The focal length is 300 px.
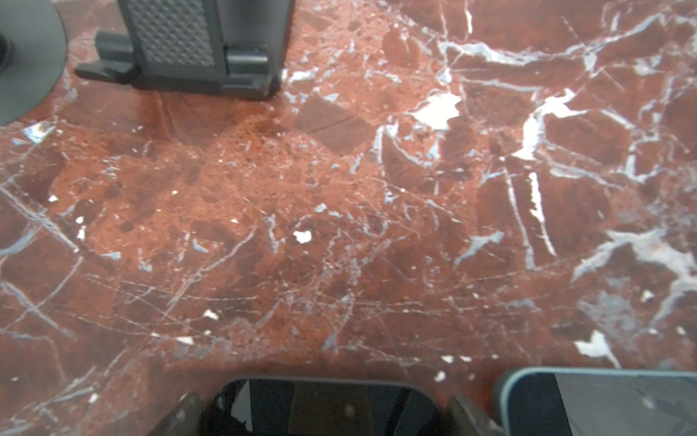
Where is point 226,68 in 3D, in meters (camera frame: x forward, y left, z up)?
(0.116, 0.047, 0.054)

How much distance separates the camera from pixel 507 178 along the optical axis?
0.424ft

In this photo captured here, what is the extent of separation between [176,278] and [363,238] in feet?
0.23

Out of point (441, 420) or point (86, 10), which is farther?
point (86, 10)

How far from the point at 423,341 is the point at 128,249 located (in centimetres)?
11.2

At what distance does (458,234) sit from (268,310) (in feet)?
0.25

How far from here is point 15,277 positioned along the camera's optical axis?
0.329ft

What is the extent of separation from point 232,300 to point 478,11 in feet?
0.55

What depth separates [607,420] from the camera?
3.75 inches

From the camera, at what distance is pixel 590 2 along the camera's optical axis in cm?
16.5

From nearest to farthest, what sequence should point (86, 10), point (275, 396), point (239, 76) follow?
1. point (275, 396)
2. point (239, 76)
3. point (86, 10)

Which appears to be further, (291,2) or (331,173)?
(291,2)

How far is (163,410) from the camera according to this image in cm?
9.1

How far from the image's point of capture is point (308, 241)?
114mm

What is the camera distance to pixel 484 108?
0.460ft

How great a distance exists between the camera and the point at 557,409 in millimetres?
94

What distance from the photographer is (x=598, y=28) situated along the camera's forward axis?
0.16 meters

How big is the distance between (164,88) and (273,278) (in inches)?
3.67

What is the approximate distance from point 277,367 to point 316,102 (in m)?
0.10

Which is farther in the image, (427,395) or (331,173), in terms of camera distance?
(331,173)

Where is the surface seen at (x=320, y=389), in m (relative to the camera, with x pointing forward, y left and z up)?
(0.094, 0.009, -0.052)

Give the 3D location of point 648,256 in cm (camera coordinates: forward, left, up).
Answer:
(12.2, -11.0, -1.4)

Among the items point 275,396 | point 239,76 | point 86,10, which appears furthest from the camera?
point 86,10
